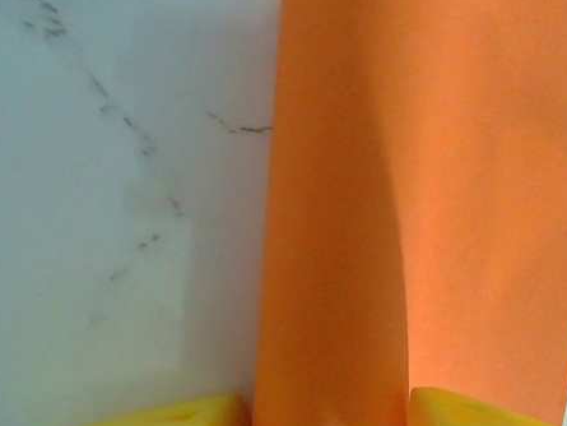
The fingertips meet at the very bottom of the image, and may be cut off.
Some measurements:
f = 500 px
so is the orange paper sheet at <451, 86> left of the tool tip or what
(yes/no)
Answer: no
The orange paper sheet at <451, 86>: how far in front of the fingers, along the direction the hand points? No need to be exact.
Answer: approximately 3 centimetres
